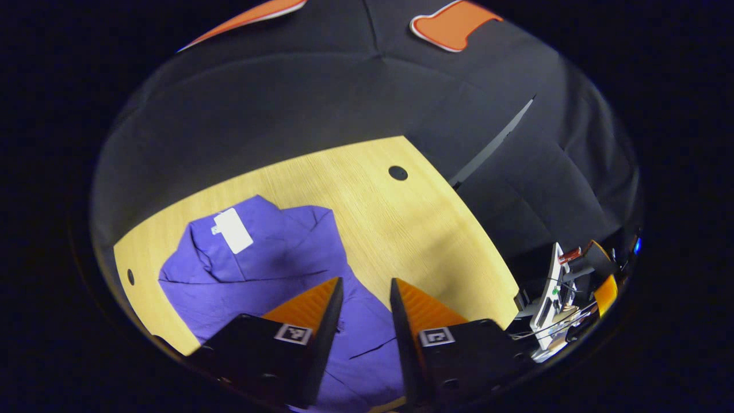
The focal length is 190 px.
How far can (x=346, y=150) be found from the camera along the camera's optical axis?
1.550 ft

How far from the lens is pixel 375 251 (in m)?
0.34

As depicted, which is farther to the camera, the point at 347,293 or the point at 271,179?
the point at 271,179

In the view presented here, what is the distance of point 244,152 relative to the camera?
0.29m

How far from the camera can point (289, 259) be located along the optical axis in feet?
0.97

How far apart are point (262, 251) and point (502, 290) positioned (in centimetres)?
66.2

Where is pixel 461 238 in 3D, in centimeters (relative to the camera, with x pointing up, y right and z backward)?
(-9.2, 24.0, -41.6)

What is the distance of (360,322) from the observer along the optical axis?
0.872ft

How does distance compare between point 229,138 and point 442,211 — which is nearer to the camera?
point 229,138

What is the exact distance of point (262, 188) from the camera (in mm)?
365

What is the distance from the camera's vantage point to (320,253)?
0.32m

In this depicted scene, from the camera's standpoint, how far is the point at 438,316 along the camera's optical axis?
0.08 metres

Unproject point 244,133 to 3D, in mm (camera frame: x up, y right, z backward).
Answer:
(147, -214, -246)

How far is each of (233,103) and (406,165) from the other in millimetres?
439

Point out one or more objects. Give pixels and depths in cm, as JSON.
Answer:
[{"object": "white tag", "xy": [233, 229], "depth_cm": 29.7}, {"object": "purple garment", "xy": [269, 270], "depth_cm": 27.4}]

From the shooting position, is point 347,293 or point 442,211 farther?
point 442,211

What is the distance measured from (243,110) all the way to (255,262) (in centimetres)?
29.2

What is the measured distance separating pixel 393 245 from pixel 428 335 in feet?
0.98
